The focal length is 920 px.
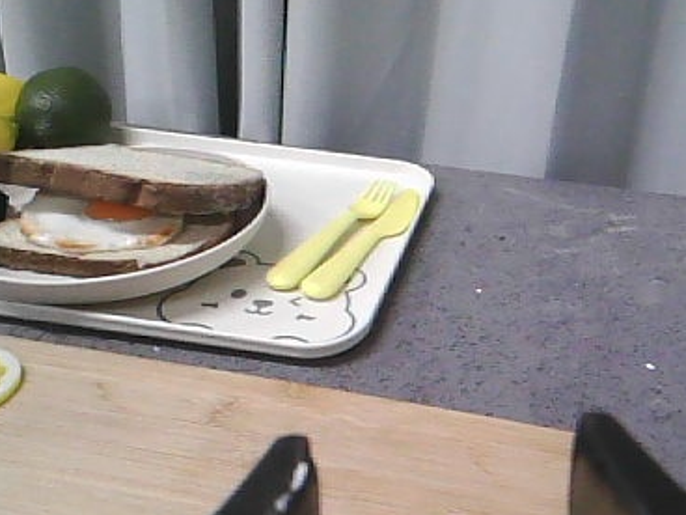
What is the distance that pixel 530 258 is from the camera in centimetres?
61.3

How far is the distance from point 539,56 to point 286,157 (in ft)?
0.71

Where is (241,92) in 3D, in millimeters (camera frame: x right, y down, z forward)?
(-85, -139, 785)

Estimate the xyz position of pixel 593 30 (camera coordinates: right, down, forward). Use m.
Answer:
(0.193, -0.175, 0.692)

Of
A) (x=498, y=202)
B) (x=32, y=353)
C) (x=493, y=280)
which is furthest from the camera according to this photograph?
(x=498, y=202)

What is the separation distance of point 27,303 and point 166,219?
0.09 metres

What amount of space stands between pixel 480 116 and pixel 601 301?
24.8 centimetres

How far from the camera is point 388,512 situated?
0.38m

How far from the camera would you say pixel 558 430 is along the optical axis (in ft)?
1.40

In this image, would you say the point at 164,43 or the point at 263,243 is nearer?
the point at 263,243

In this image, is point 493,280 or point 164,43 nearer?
point 493,280

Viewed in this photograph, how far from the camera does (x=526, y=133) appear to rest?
2.423ft

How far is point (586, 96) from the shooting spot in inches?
28.32

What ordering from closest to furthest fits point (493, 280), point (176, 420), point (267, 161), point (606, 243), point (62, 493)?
point (62, 493), point (176, 420), point (493, 280), point (606, 243), point (267, 161)

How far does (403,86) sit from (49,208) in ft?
1.05

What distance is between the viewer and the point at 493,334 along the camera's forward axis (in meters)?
0.53

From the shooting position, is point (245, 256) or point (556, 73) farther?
point (556, 73)

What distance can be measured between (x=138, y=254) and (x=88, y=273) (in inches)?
1.15

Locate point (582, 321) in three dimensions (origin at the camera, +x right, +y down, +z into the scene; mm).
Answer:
(144, 39, 542)

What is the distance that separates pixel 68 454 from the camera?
41.6 cm

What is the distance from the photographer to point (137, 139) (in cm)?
77.0

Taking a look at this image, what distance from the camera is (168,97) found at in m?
0.79

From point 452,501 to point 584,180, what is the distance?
1.437 feet
